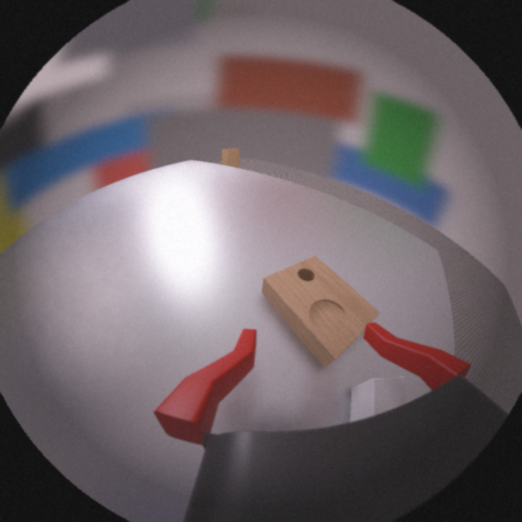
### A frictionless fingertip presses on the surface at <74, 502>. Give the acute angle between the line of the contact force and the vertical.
0°

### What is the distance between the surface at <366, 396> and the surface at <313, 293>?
4 inches

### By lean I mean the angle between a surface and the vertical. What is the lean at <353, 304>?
90°

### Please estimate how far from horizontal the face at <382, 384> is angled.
1°

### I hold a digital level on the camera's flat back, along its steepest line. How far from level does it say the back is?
49°

